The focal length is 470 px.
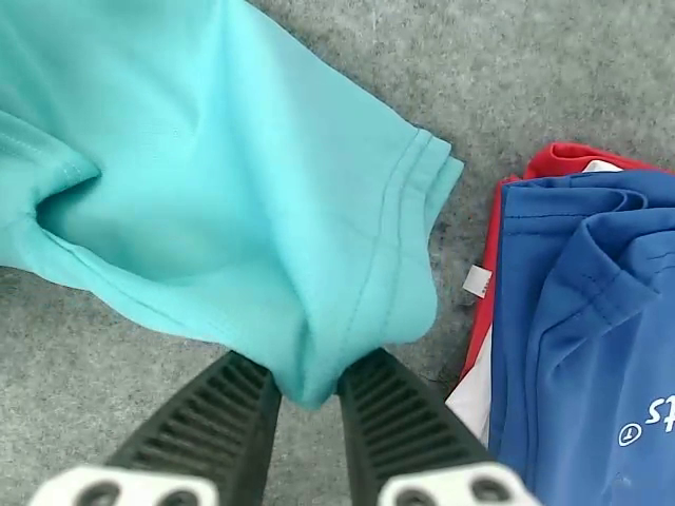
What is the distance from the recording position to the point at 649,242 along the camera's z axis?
175 millimetres

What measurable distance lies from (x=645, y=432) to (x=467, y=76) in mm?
189

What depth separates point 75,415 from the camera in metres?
0.259

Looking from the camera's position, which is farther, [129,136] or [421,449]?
[129,136]

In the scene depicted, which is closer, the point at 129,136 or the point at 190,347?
the point at 129,136

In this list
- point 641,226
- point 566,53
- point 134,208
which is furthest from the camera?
point 566,53

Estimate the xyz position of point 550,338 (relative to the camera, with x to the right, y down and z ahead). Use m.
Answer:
(0.076, 0.032, 0.178)

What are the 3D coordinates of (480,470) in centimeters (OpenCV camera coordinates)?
(2.1, 3.5, 7.6)

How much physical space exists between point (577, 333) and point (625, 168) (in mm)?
93

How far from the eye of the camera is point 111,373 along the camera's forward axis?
0.843 ft

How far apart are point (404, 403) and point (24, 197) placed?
0.172 meters

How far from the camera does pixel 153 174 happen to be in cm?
19.8

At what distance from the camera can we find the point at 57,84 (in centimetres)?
20.5

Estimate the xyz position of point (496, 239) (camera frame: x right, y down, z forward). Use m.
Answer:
(0.079, -0.007, 0.253)

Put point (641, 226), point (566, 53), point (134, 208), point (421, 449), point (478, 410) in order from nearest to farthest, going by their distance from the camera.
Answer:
point (421, 449) → point (641, 226) → point (134, 208) → point (478, 410) → point (566, 53)

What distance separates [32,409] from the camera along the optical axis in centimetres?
25.6

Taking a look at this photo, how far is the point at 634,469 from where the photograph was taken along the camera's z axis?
0.694 feet

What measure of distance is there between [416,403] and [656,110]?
0.251 meters

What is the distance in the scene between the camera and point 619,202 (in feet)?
0.612

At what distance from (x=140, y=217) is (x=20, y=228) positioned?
45 mm

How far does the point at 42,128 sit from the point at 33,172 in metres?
0.027

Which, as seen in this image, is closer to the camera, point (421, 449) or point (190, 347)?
point (421, 449)

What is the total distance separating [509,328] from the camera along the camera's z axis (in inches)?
7.45
